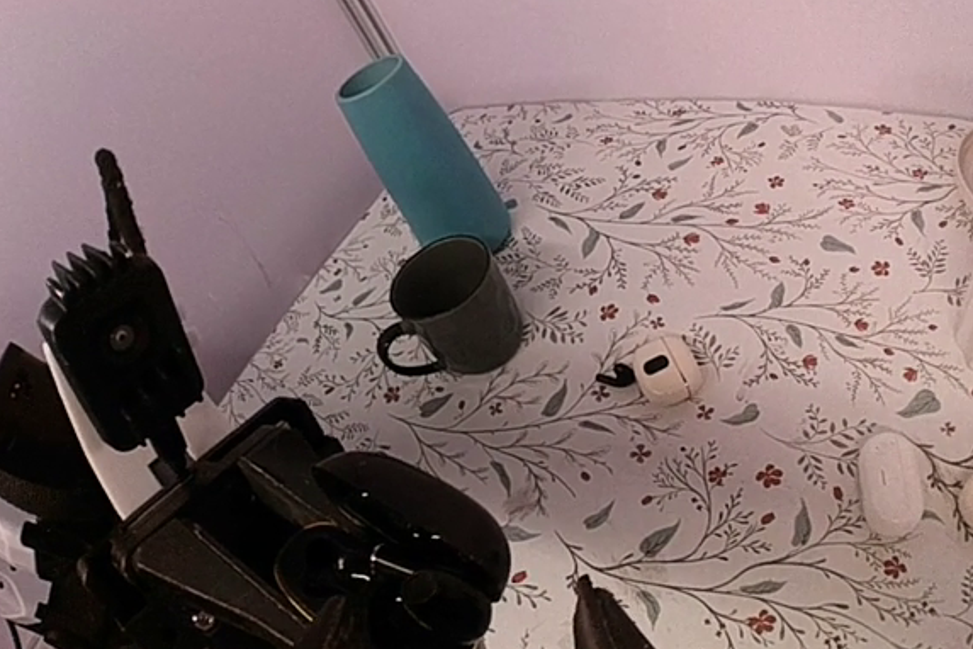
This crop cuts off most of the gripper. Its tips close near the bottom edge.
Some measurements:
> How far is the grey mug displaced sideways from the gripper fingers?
0.012 m right
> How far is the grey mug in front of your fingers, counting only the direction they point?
0.342 m
